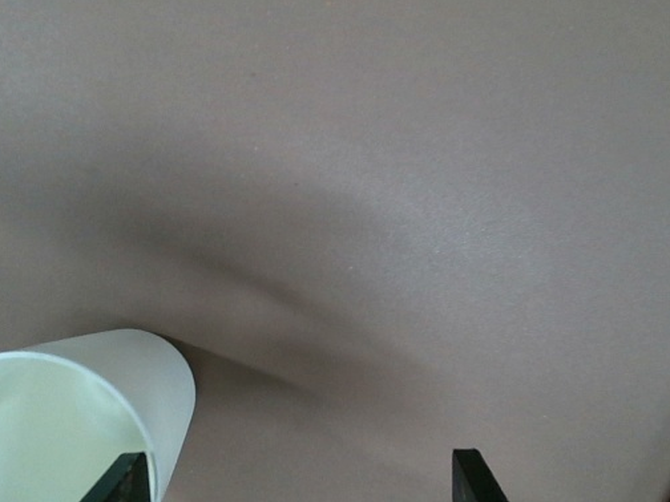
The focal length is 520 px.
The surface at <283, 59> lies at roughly 21.5 cm from the camera.
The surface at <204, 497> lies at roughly 22.5 cm from the camera.
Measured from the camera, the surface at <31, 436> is 19.5 cm away.
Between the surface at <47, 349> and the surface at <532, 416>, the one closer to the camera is the surface at <47, 349>.
